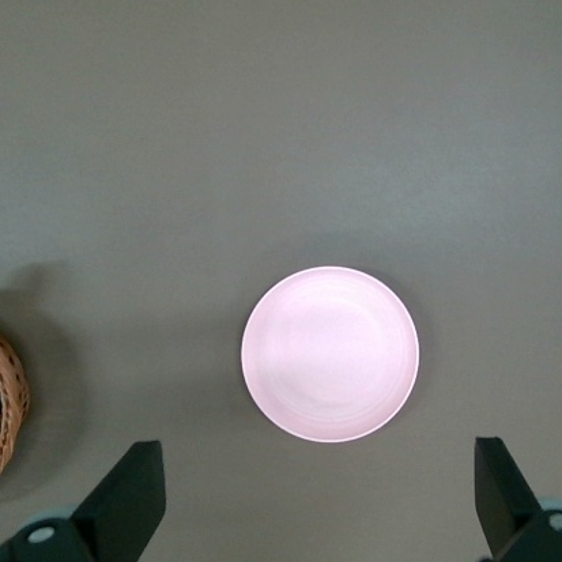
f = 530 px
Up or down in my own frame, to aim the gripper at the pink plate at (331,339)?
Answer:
down
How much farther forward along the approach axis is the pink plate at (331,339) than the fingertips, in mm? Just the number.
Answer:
428
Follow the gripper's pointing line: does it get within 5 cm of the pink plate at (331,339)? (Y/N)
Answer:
N
